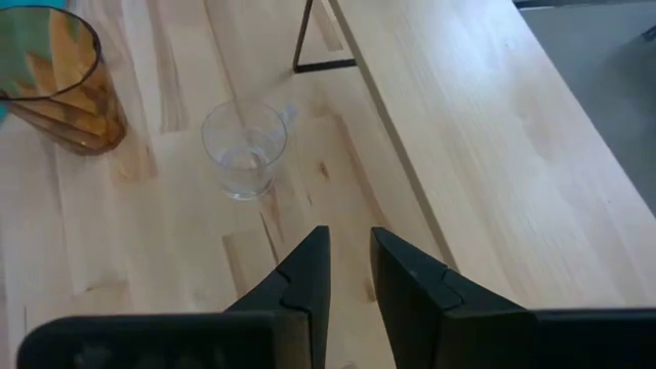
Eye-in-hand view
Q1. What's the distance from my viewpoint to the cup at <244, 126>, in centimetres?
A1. Approx. 38.6 cm

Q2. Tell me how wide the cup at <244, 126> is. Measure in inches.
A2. Approx. 3.5 in

